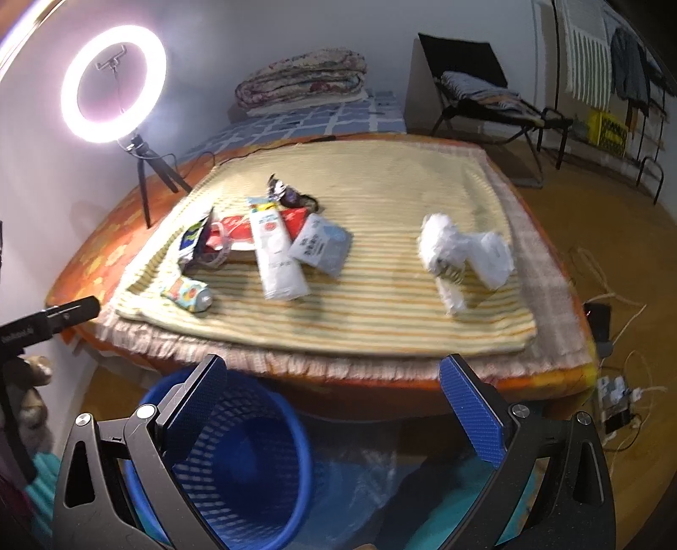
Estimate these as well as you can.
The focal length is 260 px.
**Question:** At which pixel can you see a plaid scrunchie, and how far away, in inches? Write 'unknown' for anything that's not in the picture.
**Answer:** unknown

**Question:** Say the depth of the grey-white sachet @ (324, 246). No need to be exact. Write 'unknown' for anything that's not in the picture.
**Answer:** 11 in

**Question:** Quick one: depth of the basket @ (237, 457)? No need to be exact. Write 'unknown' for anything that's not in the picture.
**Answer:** 16 in

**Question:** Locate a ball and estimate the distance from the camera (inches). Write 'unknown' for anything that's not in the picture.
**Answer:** unknown

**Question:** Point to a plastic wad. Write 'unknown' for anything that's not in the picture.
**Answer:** (461, 254)

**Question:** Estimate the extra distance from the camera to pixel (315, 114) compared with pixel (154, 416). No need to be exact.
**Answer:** 37 in

